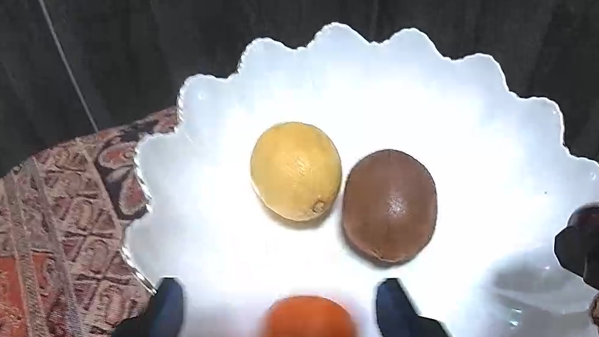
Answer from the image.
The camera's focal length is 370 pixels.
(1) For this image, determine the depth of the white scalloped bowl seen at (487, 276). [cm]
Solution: 19.9 cm
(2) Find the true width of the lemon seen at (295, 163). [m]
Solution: 0.052 m
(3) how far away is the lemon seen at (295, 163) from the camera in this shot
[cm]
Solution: 20.1 cm
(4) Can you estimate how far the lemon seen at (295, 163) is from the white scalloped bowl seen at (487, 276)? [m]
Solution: 0.140 m
